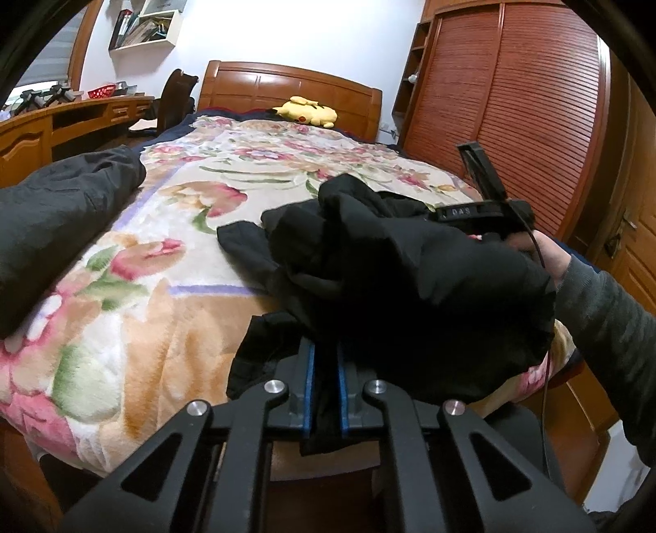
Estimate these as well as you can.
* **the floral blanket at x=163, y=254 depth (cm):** 21.1
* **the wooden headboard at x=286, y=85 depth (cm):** 153.6
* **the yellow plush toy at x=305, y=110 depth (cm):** 150.3
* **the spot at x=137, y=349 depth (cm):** 12.1
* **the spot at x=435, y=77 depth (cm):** 128.5
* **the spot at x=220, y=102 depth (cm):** 144.1
